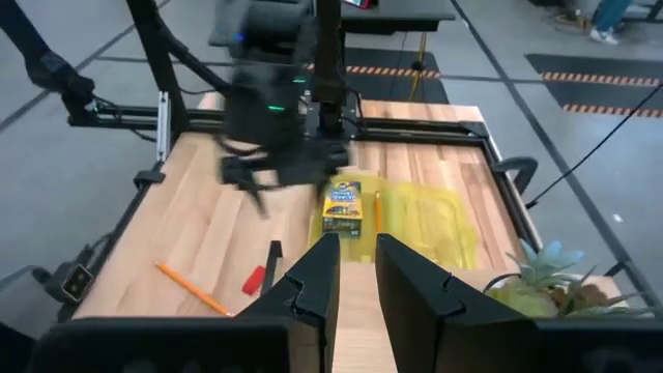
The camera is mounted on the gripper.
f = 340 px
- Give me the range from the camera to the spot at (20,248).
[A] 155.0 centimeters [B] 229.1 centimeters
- A
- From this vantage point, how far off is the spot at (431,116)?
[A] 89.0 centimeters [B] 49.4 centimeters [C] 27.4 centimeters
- A
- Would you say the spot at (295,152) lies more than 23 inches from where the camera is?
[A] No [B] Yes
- A
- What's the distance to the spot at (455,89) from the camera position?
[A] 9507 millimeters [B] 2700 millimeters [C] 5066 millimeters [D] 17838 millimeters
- B
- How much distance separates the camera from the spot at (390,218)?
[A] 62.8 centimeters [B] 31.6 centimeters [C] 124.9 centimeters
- A
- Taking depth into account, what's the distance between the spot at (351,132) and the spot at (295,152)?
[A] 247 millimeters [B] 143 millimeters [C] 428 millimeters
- C
